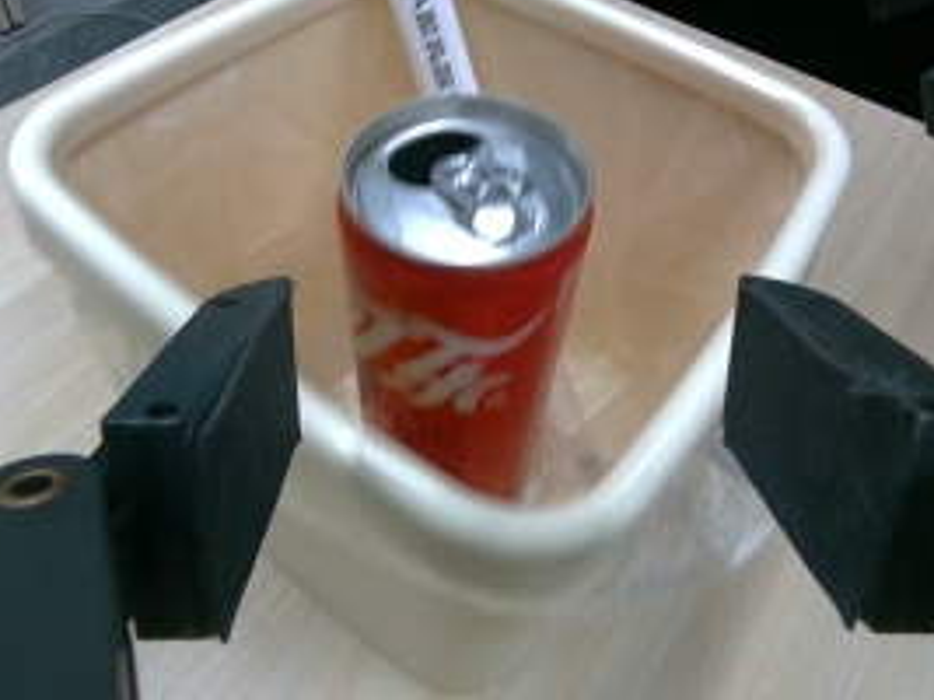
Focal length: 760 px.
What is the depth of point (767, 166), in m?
0.21
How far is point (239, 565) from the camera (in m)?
0.08
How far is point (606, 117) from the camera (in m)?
0.24
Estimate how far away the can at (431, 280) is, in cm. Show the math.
Actual size ≈ 5.1 cm
Edges: (343, 258), (567, 314)
Apparent size = √((567 - 343)² + (314 - 258)²) = 231 px
Distance = focal length × actual size / apparent size = 760 × 5.1 / 231 = 16.8 cm
